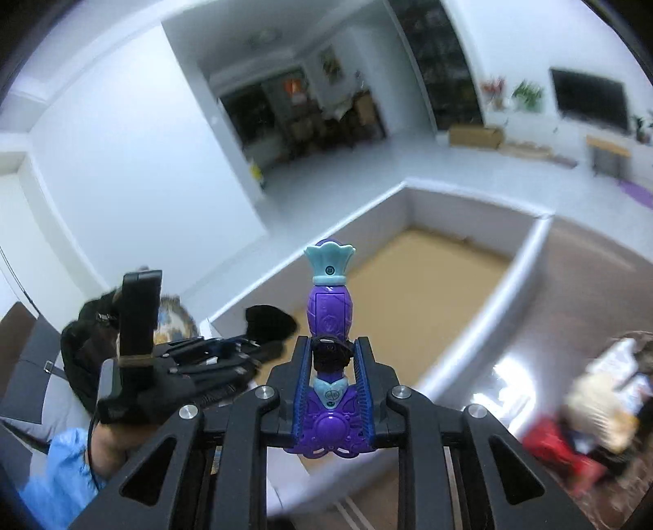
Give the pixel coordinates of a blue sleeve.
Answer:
(69, 469)

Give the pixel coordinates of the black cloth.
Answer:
[269, 324]

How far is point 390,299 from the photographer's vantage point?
38.6 cm

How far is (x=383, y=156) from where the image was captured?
290.2 cm

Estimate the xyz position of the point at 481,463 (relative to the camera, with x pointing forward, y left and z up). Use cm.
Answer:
(4.3, -3.9, -4.7)

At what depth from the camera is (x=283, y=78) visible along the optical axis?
354.9cm

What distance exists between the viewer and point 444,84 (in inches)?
84.45

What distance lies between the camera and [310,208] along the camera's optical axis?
7.693 ft

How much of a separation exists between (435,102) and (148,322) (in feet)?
11.808

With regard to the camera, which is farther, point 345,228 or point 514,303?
point 345,228

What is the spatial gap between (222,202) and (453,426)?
2.050 m

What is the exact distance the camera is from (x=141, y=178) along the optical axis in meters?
1.320

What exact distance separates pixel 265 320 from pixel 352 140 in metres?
4.237

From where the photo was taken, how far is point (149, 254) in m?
1.582

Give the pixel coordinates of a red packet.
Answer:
(559, 449)

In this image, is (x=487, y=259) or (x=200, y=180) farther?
(x=200, y=180)

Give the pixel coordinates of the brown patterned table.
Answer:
(580,277)

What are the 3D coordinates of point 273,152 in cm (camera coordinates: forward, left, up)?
(423.8, 109.1, 242.2)

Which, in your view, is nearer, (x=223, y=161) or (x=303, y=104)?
(x=223, y=161)

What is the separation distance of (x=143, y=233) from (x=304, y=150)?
3.622 meters

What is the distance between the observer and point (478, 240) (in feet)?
1.246
